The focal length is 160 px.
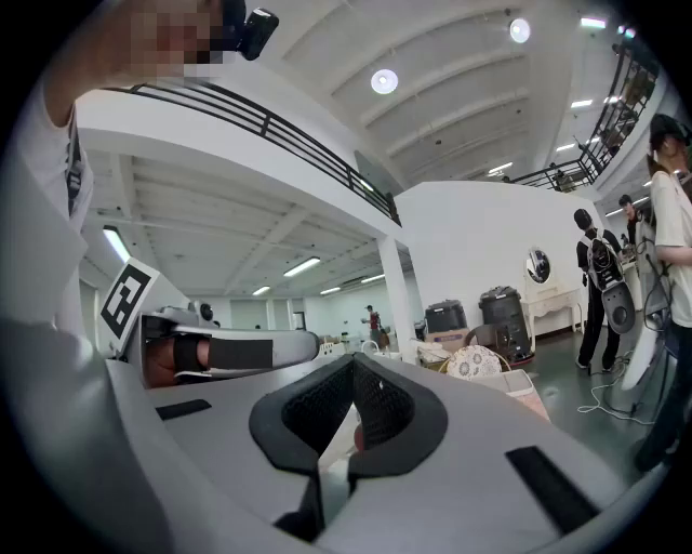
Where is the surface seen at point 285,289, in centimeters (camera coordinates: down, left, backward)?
(52.1, 227.0, -541.1)

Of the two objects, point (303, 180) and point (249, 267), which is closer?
point (303, 180)

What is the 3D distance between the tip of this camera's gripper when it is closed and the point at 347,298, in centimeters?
590.1

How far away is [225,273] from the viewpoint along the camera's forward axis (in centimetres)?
330.6

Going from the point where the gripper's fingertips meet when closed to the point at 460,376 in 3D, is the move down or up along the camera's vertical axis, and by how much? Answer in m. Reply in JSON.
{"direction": "down", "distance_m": 0.688}

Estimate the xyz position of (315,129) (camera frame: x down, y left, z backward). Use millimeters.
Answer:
(-2608, 649, -2313)

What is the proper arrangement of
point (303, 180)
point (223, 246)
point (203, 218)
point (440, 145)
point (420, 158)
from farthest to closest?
point (420, 158) → point (440, 145) → point (223, 246) → point (203, 218) → point (303, 180)

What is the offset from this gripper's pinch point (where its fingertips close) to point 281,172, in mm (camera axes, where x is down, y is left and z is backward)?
(-912, 580, -1073)

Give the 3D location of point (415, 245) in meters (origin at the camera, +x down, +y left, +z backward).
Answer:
(-0.604, -1.323, -3.184)

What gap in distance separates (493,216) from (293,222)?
3.245 meters

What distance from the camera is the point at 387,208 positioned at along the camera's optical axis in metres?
3.539

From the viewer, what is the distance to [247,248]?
2557mm

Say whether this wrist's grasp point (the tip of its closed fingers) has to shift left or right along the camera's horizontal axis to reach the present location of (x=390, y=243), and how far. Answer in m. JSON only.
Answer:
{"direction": "right", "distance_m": 0.656}

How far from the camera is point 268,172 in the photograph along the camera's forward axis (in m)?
1.077

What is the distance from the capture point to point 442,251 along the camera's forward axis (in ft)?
9.244

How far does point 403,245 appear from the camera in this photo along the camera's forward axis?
313.1 cm

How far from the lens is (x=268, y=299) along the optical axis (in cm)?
537.2

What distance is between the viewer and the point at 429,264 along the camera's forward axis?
9.737 ft

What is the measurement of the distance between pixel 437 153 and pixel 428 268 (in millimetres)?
4808

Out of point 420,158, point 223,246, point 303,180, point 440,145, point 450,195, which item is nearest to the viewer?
point 303,180

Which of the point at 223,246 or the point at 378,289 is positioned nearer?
the point at 223,246

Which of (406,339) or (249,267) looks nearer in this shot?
(406,339)

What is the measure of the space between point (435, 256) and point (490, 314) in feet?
4.864

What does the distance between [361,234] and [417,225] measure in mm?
1247

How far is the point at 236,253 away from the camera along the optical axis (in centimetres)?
263.7

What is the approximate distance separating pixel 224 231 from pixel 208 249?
75.4 centimetres

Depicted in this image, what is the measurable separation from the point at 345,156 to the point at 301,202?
2187 mm
